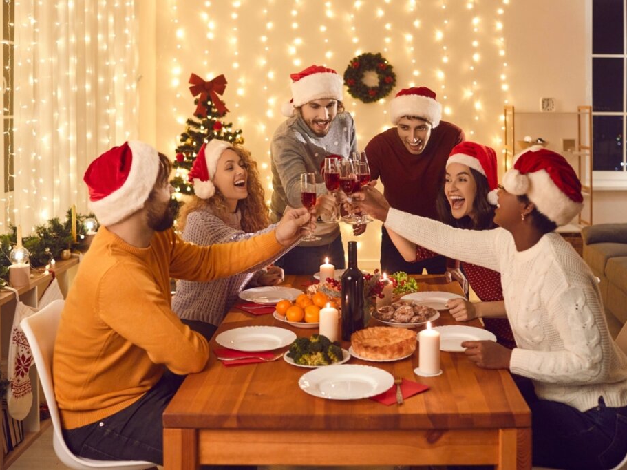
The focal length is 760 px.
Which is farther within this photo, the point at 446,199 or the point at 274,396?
the point at 446,199

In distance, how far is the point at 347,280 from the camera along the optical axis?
224 centimetres

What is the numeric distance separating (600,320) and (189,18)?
5.19 metres

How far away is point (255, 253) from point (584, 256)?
394 centimetres

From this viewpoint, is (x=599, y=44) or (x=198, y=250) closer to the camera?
(x=198, y=250)

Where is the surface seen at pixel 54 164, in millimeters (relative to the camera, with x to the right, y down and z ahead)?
(-1385, -380, 4106)

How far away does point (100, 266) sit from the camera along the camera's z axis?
78.6 inches

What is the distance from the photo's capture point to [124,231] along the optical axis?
2.09 m

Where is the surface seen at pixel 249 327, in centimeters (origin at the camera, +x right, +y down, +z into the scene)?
(-19, 28, 232)

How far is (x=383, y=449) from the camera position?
1691mm

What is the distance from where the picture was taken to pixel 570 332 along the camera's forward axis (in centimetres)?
187

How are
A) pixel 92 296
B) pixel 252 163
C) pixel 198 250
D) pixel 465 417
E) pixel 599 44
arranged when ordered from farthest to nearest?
pixel 599 44 → pixel 252 163 → pixel 198 250 → pixel 92 296 → pixel 465 417

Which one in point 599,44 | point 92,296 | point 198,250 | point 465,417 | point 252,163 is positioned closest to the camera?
point 465,417

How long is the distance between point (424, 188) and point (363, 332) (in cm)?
161

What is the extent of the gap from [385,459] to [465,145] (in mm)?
1556

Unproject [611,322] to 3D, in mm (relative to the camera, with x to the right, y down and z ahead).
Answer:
(2008, 589, 5095)

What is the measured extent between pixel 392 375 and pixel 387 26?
4.87 m

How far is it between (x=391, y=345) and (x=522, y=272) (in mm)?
411

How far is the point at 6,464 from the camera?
2989mm

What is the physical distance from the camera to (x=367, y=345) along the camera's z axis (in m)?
2.04

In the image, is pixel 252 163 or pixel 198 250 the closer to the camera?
pixel 198 250

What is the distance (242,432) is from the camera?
1706 mm

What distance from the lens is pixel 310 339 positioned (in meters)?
2.07
